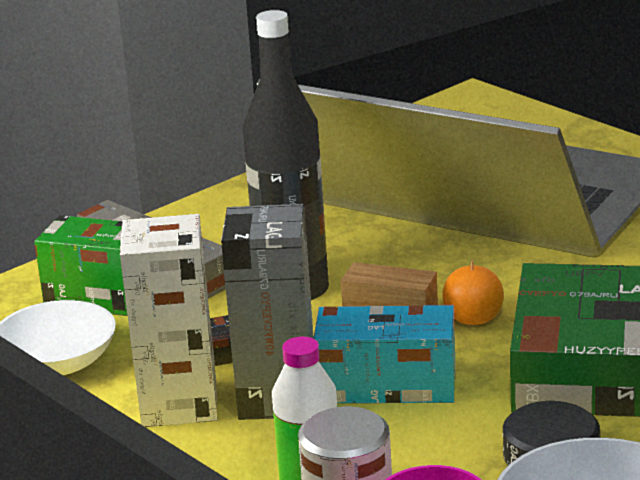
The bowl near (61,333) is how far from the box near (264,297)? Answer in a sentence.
The box near (264,297) and the bowl near (61,333) sit about 0.30 meters from each other.
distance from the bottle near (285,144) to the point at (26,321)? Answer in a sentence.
The 3D distance between the bottle near (285,144) and the point at (26,321) comes to 0.32 meters.
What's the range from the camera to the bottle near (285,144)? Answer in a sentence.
The bottle near (285,144) has a depth from the camera of 1.86 meters.
